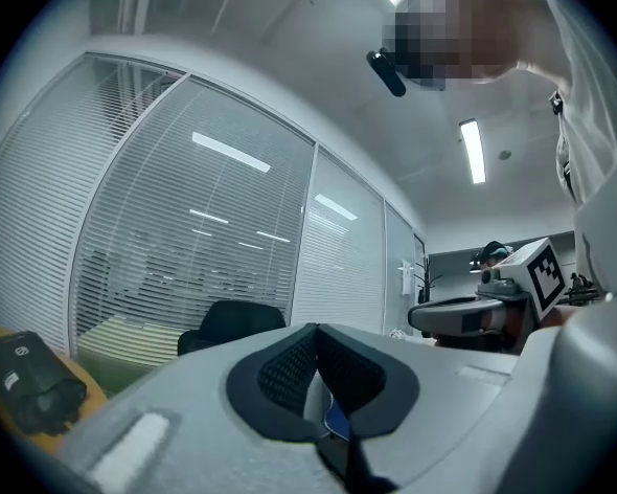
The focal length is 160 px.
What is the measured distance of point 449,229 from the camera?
2638 mm

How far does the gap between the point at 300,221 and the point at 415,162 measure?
2.47 meters

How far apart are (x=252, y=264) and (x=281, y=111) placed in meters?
1.18

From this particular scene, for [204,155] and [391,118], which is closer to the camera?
[204,155]

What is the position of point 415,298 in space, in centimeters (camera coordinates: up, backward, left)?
(-79.2, -207.3, -164.1)

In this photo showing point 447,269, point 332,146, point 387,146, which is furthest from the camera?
point 447,269

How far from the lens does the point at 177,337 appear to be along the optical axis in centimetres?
50.1

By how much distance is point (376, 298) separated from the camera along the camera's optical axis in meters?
1.39

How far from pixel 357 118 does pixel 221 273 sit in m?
2.40

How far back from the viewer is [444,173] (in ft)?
6.78

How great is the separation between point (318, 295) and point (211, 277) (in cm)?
62.7

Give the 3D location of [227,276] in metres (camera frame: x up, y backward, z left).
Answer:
(-0.139, -0.689, 0.381)

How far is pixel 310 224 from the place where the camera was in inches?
40.50

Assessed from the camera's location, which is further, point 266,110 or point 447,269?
point 447,269

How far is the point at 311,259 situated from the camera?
39.01 inches

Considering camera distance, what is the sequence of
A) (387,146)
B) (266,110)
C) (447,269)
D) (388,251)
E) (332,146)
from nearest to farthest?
(266,110) < (332,146) < (388,251) < (387,146) < (447,269)

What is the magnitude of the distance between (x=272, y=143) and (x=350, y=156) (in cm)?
91.5

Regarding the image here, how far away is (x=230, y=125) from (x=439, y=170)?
9.945 feet

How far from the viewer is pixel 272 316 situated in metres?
0.65

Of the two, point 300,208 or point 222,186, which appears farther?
point 300,208

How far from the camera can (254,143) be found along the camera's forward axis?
0.87m

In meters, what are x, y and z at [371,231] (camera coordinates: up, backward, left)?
(0.152, -1.492, -0.625)

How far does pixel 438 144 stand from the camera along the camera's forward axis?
1771 millimetres
